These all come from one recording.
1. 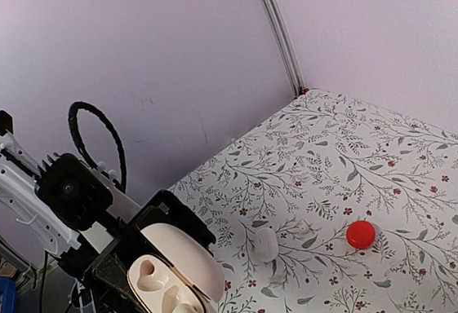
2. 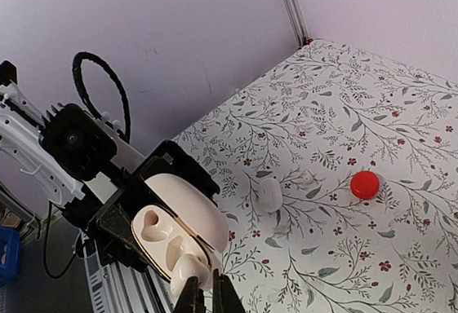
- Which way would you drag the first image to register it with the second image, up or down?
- Up.
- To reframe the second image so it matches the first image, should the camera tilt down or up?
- Up.
